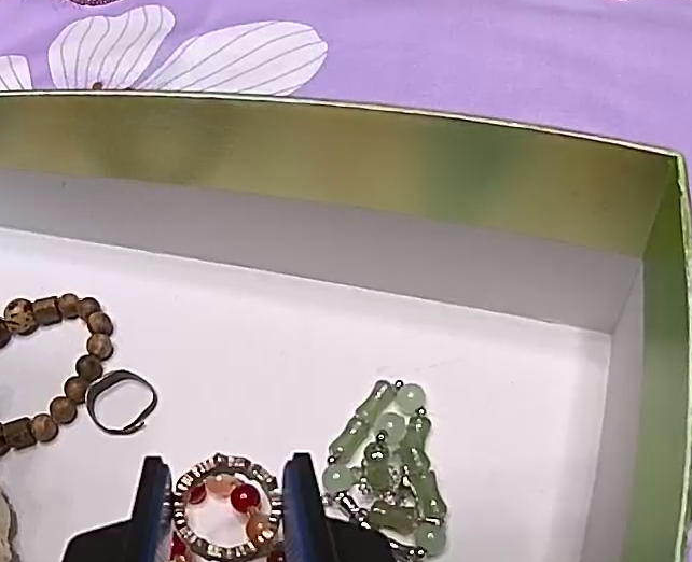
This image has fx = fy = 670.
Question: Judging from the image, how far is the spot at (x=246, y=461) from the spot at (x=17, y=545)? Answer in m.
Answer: About 0.073 m.

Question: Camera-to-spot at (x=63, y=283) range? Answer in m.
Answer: About 0.223 m.

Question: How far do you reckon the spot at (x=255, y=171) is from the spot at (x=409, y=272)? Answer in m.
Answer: About 0.053 m.

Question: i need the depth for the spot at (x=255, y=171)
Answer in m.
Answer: About 0.178 m.

